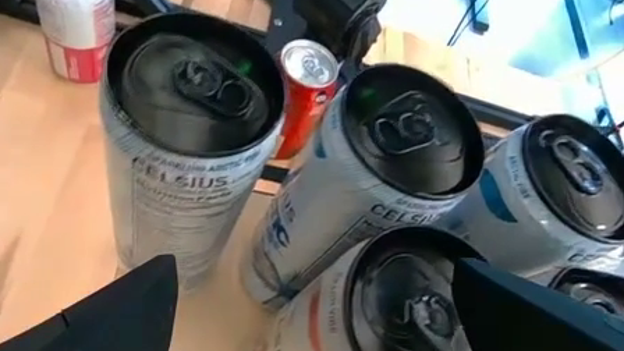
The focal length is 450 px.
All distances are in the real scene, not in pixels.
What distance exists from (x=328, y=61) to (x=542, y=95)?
0.445 meters

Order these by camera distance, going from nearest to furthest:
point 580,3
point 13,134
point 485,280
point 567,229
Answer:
point 485,280 → point 567,229 → point 13,134 → point 580,3

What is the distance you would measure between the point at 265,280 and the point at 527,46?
2497 millimetres

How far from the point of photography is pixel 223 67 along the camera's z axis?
0.141m

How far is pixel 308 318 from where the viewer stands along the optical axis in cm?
13.2

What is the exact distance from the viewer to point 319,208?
0.165 meters

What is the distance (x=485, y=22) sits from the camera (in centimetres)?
229.1

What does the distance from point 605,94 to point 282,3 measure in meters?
2.351

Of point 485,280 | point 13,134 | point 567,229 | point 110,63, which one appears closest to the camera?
point 485,280

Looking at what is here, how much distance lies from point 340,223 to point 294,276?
61 millimetres

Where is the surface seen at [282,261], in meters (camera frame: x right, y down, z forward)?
(-0.014, 0.040, 0.209)

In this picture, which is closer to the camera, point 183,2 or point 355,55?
point 355,55

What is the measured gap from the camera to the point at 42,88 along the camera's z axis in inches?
17.39

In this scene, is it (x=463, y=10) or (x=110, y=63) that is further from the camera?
(x=463, y=10)

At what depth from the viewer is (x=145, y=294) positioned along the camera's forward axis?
8.2 cm

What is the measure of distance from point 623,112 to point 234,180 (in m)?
2.733

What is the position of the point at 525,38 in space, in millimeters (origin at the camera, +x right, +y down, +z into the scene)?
(1084, -697, 2392)

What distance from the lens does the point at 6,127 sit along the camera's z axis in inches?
16.11

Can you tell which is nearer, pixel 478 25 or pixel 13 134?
pixel 13 134

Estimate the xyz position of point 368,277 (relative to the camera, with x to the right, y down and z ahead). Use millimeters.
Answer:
(15, 28, 123)

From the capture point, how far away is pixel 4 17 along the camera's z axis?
467 millimetres

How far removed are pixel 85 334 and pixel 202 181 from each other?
7.3 centimetres

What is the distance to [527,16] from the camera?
2.499 meters
